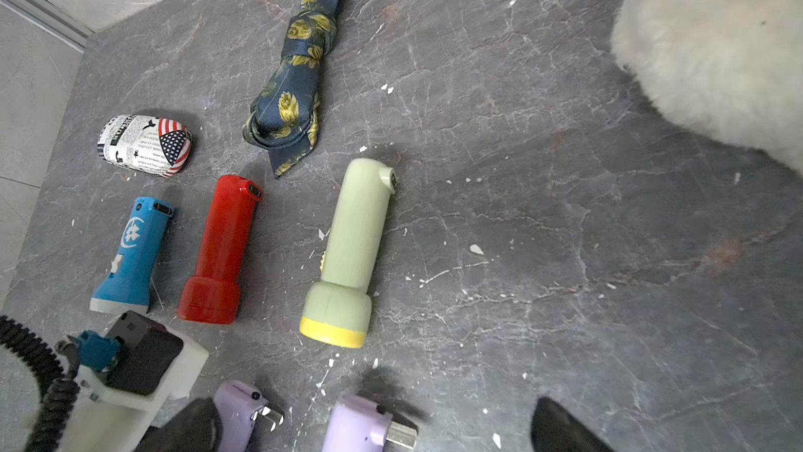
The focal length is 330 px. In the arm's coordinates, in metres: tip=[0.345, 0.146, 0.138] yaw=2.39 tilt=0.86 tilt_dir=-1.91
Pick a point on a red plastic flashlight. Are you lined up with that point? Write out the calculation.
Red plastic flashlight: at (211, 290)
Going straight down, the gripper lands at: (464, 373)
Error right in the image: about -0.192 m
Error up in the image: about 0.052 m
Image right, in the arm's axes = (cos(yaw), sin(yaw)) = (cos(2.39), sin(2.39)) = (-0.731, 0.683)
Image up, in the arm's axes = (-sin(yaw), cos(yaw)) = (-0.683, -0.731)
Move = error right * image right + error up * image up = -0.192 * (-0.731, 0.683) + 0.052 * (-0.683, -0.731) = (0.105, -0.169) m
Goal = tip + move = (0.345, 0.146) + (0.105, -0.169) = (0.450, -0.023) m
Length of the move = sqrt(0.105^2 + (-0.169)^2) = 0.199 m
Lined up (within 0.02 m)? 0.199 >= 0.02, so no
